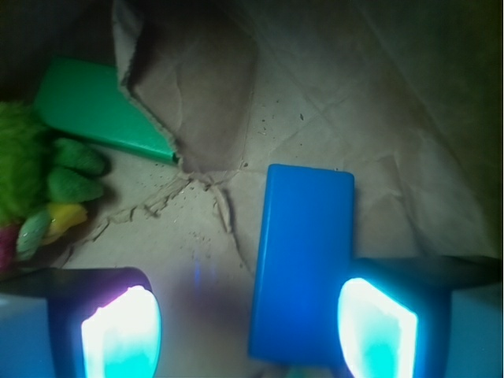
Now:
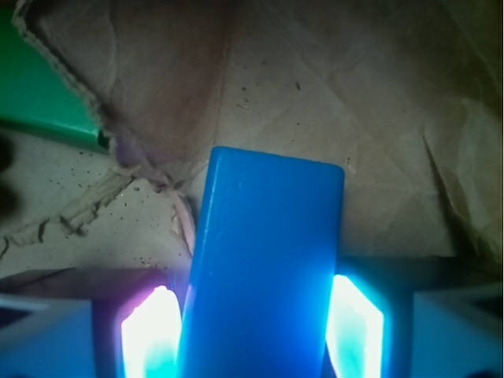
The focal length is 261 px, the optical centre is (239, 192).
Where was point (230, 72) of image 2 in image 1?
[253, 109]
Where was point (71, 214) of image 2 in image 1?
[150, 203]
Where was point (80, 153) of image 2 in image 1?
[156, 164]
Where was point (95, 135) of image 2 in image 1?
[170, 156]
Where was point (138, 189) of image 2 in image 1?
[193, 188]
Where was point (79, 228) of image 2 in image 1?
[155, 213]
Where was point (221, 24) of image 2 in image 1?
[248, 76]
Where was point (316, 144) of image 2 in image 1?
[313, 158]
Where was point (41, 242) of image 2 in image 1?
[131, 221]
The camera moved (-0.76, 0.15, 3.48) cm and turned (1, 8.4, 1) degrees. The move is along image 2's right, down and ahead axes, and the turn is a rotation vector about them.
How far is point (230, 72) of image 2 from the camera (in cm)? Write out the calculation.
In image 1: (253, 109)
Lens distortion: small
With the camera's turn undone = (253, 109) rotated by (-1, -8.4, -1) degrees = (213, 114)
Shift in y = 114 - 72 = 42 px
Pixels from centre = 114 - 192 = -78 px
Depth = (focal length * move down - pixels from centre * move ahead) / shift = (261 * 0.15 - (-78) * 3.48) / 42 = (39.15 - (-271.44)) / 42 = 310.59 / 42 = 7.4 cm
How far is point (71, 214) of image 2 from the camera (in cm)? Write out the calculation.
In image 1: (150, 203)
Lens distortion: too large to triangulate
Estimated depth: about 6.8 cm
